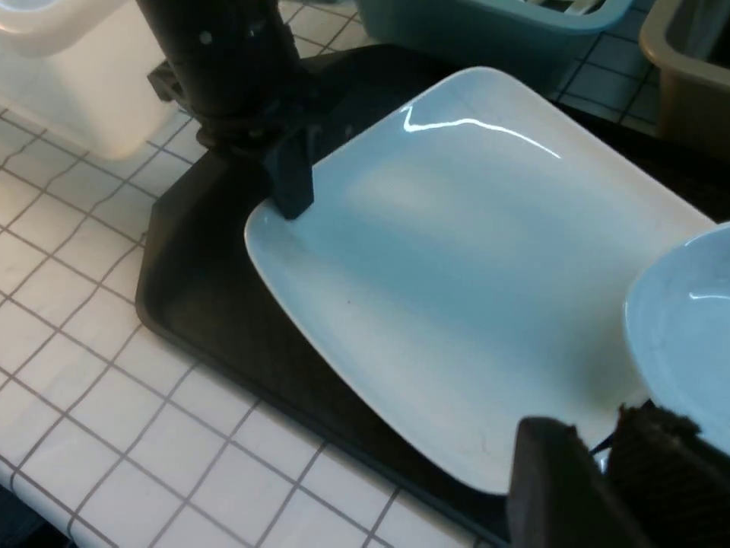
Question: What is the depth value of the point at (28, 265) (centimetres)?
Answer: 47.9 cm from the camera.

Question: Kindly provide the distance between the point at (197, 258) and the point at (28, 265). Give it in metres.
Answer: Looks like 0.123 m.

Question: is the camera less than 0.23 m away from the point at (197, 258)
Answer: no

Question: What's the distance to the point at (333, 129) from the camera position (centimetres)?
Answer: 51.5 cm, roughly.

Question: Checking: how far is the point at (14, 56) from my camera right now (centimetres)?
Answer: Roughly 44.0 cm from the viewpoint.

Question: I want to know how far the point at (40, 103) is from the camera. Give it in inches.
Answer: It's about 19.6 in away.

